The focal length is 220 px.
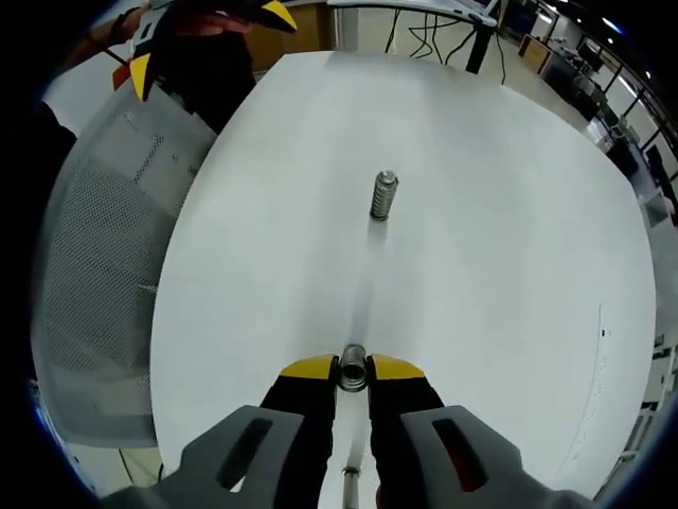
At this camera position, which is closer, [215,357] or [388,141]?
[215,357]

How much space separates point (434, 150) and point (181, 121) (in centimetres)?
31.5

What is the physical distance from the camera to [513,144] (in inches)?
8.82

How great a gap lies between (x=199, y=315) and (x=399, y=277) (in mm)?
182

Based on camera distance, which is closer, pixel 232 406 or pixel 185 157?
pixel 232 406

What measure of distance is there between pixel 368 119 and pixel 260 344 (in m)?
0.263

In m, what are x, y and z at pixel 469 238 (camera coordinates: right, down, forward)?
(0.112, -0.019, 0.185)

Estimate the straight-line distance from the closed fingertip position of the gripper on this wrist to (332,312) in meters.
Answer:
0.052

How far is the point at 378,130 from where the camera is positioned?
0.223 m

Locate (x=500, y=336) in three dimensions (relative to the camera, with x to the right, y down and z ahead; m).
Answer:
(0.137, 0.069, 0.159)

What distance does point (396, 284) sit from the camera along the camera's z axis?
0.175m

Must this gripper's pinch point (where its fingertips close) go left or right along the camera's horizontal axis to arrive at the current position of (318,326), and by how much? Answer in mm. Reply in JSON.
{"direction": "left", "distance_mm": 27}

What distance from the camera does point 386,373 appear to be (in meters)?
0.087

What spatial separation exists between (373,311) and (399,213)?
0.288 ft

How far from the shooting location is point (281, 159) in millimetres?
214

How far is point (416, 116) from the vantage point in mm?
233

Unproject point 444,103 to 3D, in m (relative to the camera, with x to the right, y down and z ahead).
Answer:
(0.139, -0.224, 0.244)

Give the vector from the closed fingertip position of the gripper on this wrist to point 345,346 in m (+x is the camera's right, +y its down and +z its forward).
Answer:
(-0.006, 0.005, 0.037)

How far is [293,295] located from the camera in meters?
0.174

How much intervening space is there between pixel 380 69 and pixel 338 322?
387mm

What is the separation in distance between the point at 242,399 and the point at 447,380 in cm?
17.3

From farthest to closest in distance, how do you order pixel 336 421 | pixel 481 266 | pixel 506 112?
pixel 506 112 > pixel 481 266 > pixel 336 421

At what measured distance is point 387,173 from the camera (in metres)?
0.138

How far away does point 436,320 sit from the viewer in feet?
0.544

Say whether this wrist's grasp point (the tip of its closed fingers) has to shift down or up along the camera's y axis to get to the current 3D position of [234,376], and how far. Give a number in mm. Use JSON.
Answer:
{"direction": "down", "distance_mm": 39}

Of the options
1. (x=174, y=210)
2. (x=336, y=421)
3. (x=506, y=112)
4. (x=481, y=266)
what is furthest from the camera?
(x=506, y=112)

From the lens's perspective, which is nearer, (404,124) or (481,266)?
(481,266)
